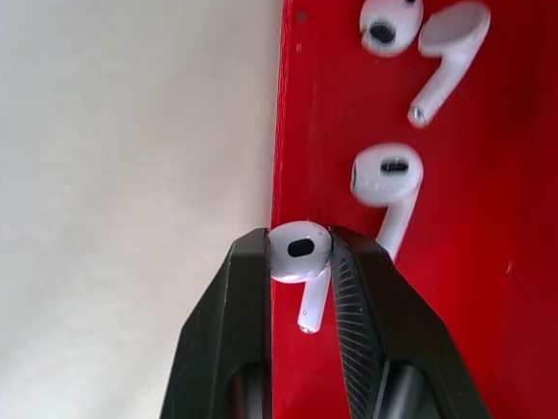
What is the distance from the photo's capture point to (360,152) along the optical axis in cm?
11.2

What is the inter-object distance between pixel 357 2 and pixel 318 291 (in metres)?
0.08

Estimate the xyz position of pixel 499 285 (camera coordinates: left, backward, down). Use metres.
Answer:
(-0.072, -0.122, 0.025)

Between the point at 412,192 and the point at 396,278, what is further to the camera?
the point at 412,192

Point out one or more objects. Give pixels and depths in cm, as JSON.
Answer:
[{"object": "red tray", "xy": [517, 267], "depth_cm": 11.9}]

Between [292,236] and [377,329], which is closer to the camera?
[377,329]

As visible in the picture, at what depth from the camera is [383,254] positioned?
0.260 ft

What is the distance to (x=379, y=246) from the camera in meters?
0.08

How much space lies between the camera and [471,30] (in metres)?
0.10

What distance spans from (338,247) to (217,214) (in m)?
0.04

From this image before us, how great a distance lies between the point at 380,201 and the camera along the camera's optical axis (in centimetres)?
11.0

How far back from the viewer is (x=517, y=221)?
0.386 ft

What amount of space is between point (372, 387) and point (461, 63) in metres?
0.09

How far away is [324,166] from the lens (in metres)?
0.11

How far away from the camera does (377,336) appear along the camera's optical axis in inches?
2.39

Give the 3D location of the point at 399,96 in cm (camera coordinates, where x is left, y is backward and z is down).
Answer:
(-3.6, -11.2, -3.4)
